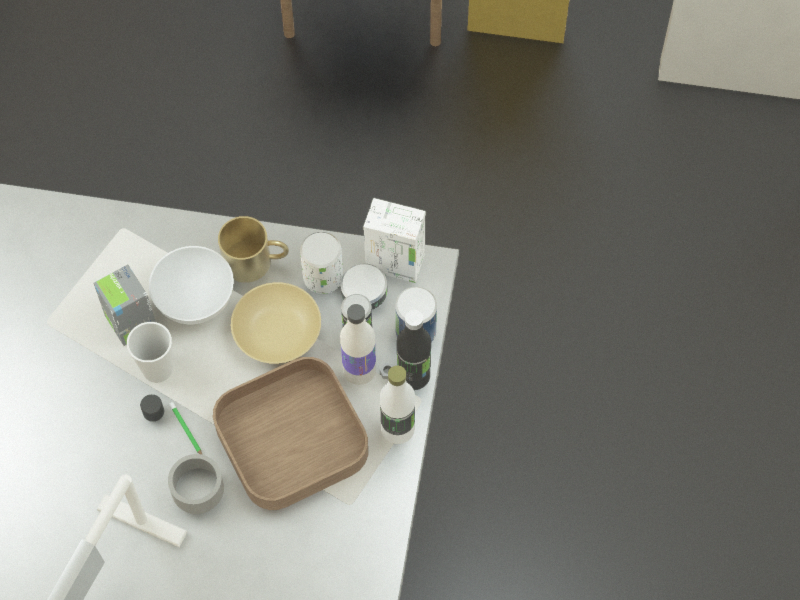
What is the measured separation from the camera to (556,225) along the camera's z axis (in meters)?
4.193

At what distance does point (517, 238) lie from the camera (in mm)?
4177

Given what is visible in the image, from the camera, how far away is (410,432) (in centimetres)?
299.5

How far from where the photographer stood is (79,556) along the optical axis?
8.885 feet

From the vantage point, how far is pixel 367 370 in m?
3.024

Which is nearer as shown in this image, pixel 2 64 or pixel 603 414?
pixel 603 414

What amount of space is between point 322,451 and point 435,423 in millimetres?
974

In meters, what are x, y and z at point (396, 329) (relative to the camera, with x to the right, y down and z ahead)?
(-0.006, 0.053, 3.084)

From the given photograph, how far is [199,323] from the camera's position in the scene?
10.255ft

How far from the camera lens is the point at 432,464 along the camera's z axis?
12.828 feet

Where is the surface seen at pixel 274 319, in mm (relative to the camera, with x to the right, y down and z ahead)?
(-229, 36, 3124)

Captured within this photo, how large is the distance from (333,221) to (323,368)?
118.9 cm

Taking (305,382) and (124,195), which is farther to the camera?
(124,195)

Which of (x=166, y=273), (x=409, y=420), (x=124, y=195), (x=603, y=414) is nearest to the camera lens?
(x=409, y=420)

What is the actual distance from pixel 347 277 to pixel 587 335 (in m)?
1.080

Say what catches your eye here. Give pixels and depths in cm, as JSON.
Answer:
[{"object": "bottle", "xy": [358, 347], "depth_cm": 293.9}]

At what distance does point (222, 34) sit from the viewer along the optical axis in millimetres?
4457

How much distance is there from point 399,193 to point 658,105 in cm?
70.5
